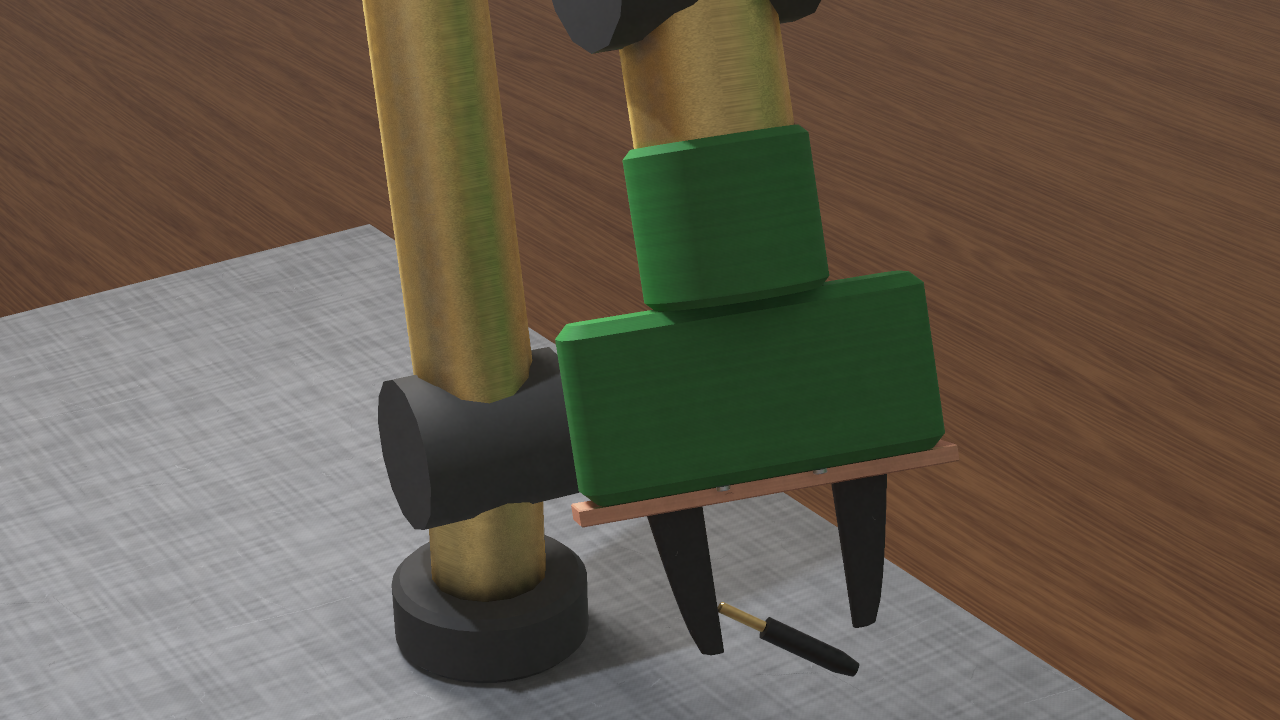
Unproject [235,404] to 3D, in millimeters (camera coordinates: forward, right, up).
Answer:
(1326, -237, -26)

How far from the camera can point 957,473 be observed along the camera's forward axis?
266.8 centimetres

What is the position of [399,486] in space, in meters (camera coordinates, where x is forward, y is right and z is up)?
(1.054, -0.112, -0.059)

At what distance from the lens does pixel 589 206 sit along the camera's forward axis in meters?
3.45

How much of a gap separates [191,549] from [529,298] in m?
1.98

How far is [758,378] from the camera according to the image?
760 millimetres

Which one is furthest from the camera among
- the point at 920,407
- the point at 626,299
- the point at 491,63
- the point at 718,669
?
the point at 626,299

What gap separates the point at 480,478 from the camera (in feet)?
3.34

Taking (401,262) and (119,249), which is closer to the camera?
(401,262)

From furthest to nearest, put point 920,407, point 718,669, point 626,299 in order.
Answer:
1. point 626,299
2. point 718,669
3. point 920,407

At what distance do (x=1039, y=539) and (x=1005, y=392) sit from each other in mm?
368

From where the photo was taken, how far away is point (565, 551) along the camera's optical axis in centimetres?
109.9

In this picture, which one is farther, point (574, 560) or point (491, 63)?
point (574, 560)

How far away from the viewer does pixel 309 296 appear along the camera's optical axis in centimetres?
146.5

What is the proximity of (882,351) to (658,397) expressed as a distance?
7.9cm

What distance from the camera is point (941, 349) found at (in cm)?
297.4

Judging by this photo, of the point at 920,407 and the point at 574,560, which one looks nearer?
the point at 920,407

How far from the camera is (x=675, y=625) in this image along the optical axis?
110.2 centimetres

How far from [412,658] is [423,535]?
12.6 cm

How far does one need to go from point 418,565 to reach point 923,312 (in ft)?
1.30

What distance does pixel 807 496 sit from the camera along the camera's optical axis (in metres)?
2.62

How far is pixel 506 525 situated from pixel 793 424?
307mm

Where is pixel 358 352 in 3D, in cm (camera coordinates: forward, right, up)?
(138.7, -17.3, 0.5)
